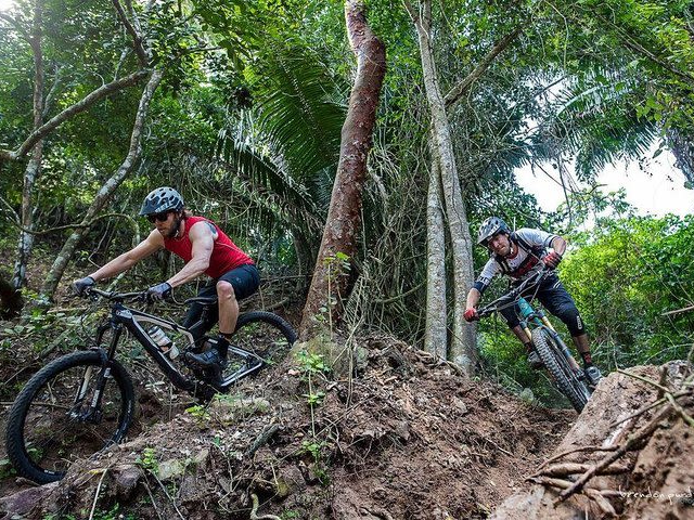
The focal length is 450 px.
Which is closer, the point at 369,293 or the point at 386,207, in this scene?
the point at 369,293

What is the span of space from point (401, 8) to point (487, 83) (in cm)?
251

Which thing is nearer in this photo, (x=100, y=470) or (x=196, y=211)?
(x=100, y=470)

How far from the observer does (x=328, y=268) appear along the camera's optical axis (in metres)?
4.09

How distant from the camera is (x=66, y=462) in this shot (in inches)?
134

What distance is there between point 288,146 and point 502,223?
3.96 meters

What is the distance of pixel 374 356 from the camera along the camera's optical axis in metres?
4.03

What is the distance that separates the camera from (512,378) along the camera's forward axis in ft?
24.2

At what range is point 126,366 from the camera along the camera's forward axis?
16.2ft

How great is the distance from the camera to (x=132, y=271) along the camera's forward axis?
770cm

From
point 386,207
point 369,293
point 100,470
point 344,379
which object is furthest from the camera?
point 386,207

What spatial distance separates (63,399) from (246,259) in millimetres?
1871

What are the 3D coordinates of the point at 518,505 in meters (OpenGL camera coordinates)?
(0.57, -0.81, -1.47)

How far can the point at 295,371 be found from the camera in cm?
346

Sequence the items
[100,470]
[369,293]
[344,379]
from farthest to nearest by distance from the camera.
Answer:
[369,293] → [344,379] → [100,470]

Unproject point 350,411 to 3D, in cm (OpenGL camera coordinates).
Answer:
(3, -106, -315)

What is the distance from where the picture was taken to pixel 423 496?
2.75 metres

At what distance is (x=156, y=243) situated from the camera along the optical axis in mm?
4048

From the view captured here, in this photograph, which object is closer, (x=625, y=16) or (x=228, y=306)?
(x=228, y=306)

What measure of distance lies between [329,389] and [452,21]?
661 centimetres

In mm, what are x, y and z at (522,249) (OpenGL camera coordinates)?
(1866, 110, -4772)

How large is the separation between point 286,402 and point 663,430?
2.41 m

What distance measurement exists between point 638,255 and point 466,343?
466cm
